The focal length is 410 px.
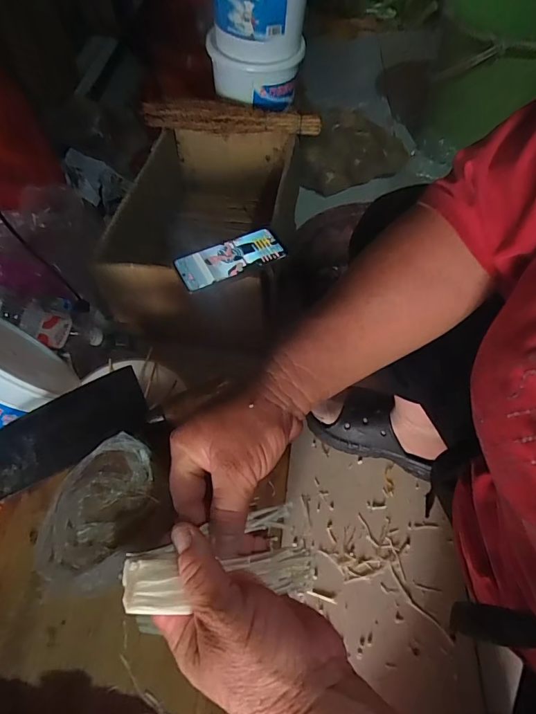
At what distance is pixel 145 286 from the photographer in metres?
0.65

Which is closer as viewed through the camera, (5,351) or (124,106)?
(5,351)

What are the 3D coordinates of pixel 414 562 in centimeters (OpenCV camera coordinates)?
(22.0, 30.8, 61.9)

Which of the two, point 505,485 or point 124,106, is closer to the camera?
point 505,485

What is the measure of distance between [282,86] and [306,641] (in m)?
0.89

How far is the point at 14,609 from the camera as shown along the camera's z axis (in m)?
0.36

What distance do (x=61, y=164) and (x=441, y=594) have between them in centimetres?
104.0

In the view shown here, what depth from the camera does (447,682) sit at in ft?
1.80

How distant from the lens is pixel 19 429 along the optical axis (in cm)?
44.7

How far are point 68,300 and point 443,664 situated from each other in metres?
0.81

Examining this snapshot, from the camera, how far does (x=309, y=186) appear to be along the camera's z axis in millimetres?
1023

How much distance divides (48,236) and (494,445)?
63.7 cm

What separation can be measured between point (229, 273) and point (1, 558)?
1.367 ft

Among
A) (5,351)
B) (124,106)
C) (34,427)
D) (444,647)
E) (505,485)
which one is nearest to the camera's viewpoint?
(505,485)

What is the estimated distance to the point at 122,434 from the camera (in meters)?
0.41

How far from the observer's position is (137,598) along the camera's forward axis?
0.23m

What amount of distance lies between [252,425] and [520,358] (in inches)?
6.17

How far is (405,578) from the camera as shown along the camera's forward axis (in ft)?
1.99

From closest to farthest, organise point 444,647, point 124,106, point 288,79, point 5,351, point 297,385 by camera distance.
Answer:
point 297,385 → point 5,351 → point 444,647 → point 288,79 → point 124,106

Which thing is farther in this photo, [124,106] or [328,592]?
[124,106]

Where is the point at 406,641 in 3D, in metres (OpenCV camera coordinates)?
(0.191, 0.392, 0.567)

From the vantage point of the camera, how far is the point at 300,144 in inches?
35.90

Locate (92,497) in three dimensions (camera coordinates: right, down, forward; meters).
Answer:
(-0.168, 0.134, 0.396)
